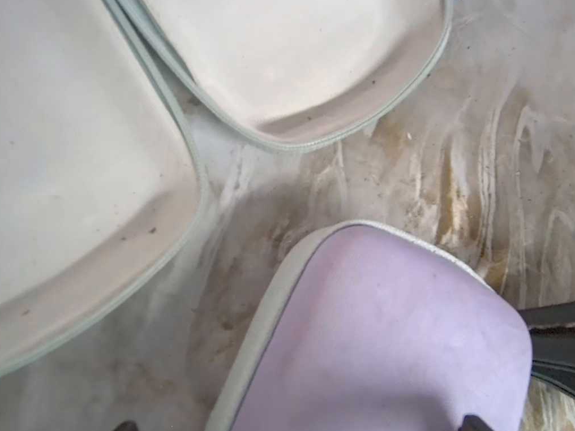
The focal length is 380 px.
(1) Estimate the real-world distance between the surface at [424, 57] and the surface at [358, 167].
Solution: 1.7 inches or so.
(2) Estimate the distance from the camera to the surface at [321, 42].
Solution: Looks like 5.1 inches.
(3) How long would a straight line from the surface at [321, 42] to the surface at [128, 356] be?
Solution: My estimate is 4.4 inches.
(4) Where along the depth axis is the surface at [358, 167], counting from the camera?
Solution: It's about 5.8 inches away.
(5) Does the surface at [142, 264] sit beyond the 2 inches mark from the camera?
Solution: yes
